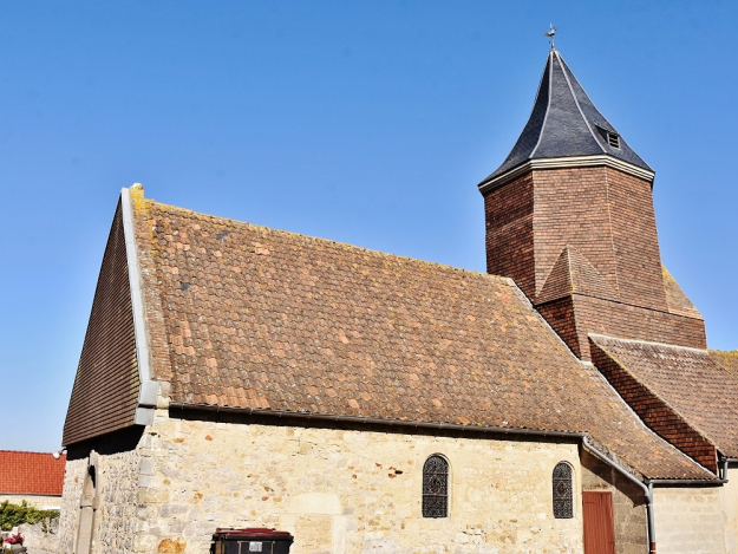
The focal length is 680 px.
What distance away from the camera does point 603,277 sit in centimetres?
1749

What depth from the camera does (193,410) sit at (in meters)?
9.95

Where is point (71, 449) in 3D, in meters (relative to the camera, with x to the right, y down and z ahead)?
(-6.85, 3.98, 15.98)

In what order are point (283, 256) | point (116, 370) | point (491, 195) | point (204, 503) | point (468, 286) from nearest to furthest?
point (204, 503) < point (116, 370) < point (283, 256) < point (468, 286) < point (491, 195)

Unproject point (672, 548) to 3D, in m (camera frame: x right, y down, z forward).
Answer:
(5.43, 4.86, 12.03)

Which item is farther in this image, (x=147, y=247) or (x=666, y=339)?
(x=666, y=339)

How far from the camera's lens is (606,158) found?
18.3 m

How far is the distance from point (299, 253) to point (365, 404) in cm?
441

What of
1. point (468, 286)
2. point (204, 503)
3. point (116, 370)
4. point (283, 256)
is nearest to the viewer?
point (204, 503)

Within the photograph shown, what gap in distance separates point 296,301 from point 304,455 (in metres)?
3.35

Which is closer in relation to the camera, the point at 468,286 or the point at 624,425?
the point at 624,425

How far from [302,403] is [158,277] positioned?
344 centimetres

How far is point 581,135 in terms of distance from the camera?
63.2ft

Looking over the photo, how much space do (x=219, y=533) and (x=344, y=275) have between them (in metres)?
6.38

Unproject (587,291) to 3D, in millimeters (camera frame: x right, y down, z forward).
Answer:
(5386, 350, 16655)

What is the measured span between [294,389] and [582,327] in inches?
321

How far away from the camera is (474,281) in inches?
672

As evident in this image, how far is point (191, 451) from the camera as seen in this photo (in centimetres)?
985

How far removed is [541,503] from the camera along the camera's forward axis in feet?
40.6

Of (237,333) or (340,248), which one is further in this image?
(340,248)

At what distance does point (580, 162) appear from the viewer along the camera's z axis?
60.5ft

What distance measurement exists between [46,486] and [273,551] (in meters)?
28.0

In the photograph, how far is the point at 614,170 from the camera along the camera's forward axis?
18532 millimetres
